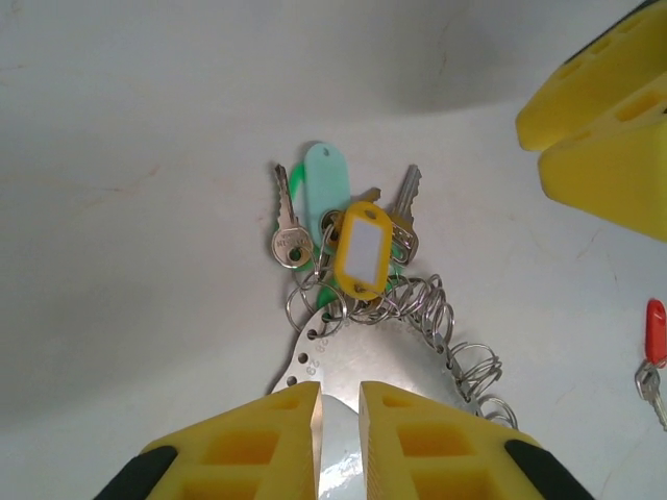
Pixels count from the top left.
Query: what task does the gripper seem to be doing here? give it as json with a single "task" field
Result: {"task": "handling a metal key holder with keys and tags on rings"}
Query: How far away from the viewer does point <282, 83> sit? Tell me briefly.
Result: Maybe 17.5 cm.
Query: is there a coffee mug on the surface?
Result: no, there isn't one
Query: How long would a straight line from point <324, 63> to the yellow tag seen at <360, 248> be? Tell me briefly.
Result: My estimate is 8.8 cm.
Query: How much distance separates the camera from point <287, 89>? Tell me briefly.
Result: Somewhere near 17.5 cm.
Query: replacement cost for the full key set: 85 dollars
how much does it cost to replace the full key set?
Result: 85 dollars
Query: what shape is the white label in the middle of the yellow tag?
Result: roughly rectangular
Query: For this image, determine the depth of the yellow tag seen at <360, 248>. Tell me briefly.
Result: 16.6 cm.
